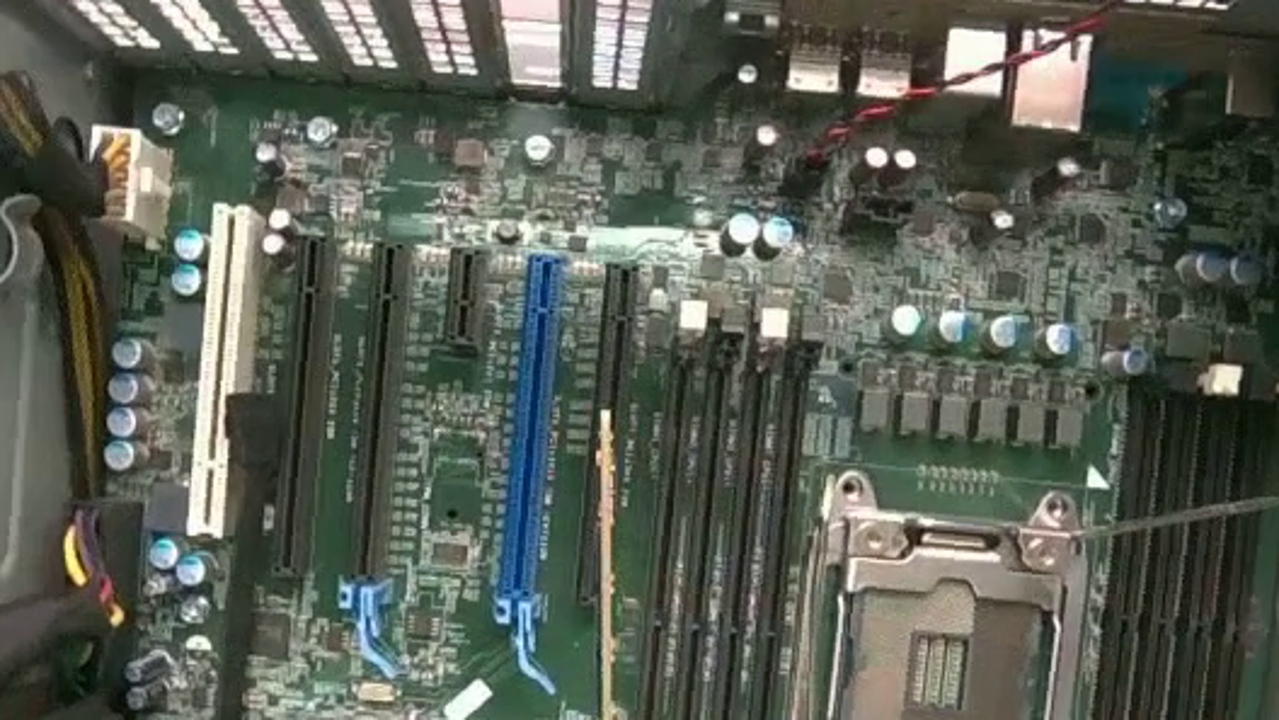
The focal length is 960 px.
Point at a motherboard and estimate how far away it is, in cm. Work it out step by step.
Location: (902, 362)
Endpoints: (130, 498), (1278, 530)
Span in pixels = √((1278 − 130)² + (530 − 498)²) = 1148 px
Actual span ≈ 31.6 cm
Depth = focal length × actual span ÷ span in pixels = 960 × 31.6 ÷ 1148 = 26.4 cm
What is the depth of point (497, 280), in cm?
25.9
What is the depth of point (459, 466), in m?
0.261
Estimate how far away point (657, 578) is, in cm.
26.0
